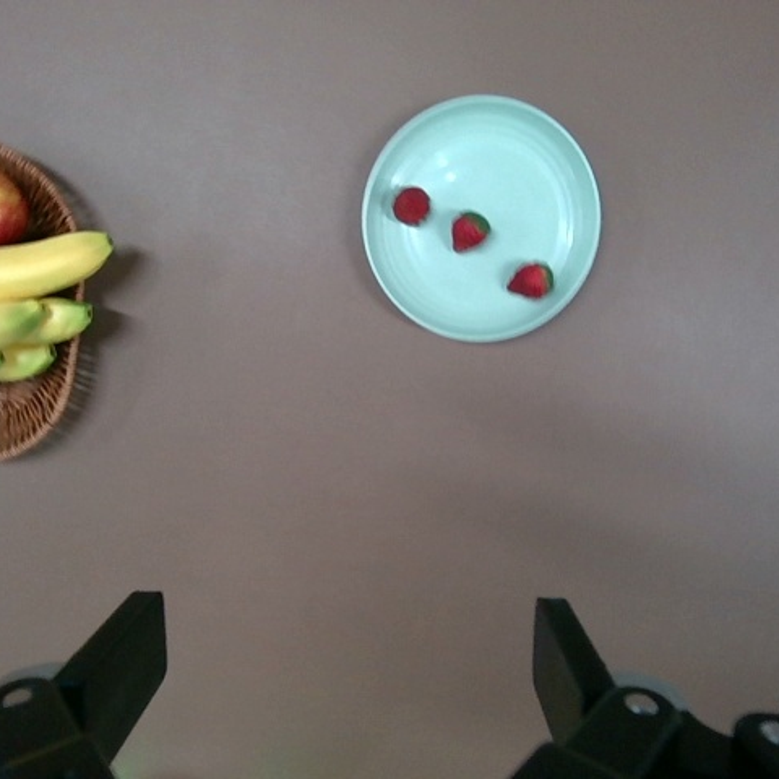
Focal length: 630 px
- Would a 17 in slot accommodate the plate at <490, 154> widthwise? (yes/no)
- Yes.
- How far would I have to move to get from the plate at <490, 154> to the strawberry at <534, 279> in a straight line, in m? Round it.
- Somewhere around 0.11 m.
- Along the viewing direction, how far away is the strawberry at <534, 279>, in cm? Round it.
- It's roughly 52 cm from the lens.
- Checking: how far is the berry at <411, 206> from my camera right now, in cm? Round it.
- I'd estimate 52 cm.
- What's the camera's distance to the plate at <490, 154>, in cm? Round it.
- Approximately 53 cm.
